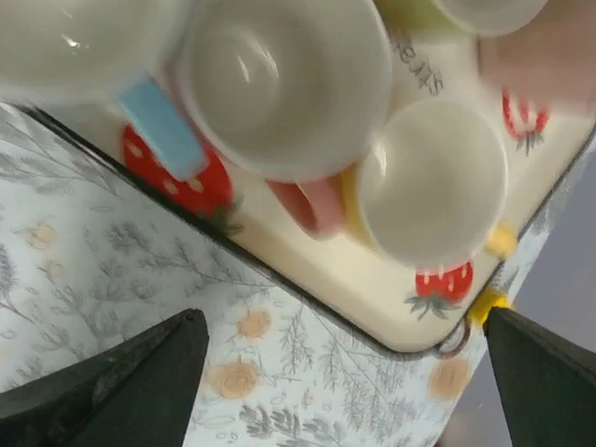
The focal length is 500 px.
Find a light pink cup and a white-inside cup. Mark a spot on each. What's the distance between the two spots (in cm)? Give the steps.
Light pink cup: pixel (566, 71), depth ≈ 26.1 cm
White-inside cup: pixel (431, 179), depth ≈ 28.2 cm
Gap across the image ≈ 8.7 cm
Depth gap = 28.2 − 26.1 = 2.1 cm
Straight-line distance = √(gap across the image² + depth gap²) = √(8.7² + 2.1²) = 8.9 cm
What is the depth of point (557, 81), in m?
0.27
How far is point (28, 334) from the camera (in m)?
0.26
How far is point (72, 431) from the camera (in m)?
0.08
